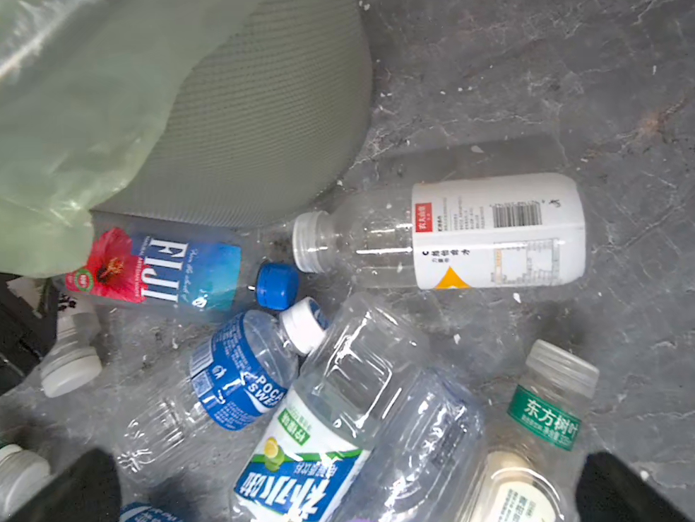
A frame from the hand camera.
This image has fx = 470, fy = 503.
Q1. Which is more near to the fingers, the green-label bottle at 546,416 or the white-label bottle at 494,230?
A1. white-label bottle

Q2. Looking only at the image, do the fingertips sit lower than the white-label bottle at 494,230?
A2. yes

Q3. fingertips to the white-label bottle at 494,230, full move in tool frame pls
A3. 8.0 cm to the right, 5.3 cm down, 18.4 cm forward

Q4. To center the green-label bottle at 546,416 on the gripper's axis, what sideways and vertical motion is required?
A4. 11.5 cm to the right, 15.3 cm down

